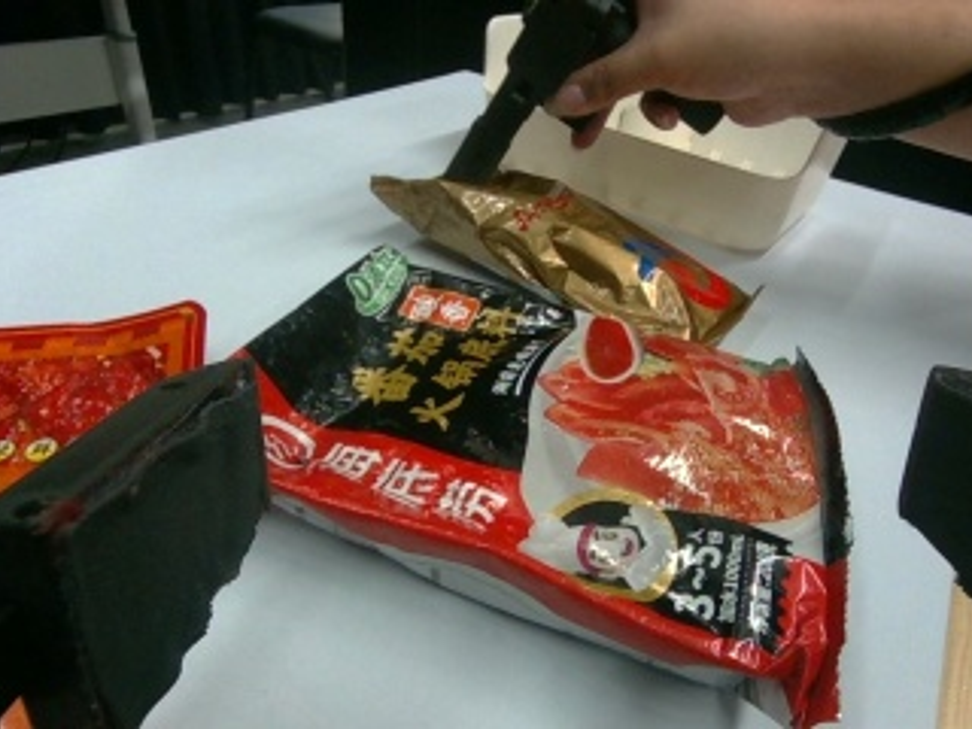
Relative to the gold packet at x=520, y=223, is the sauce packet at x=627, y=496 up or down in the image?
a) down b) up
a
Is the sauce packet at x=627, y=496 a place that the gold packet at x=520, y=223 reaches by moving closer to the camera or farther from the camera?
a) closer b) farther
a
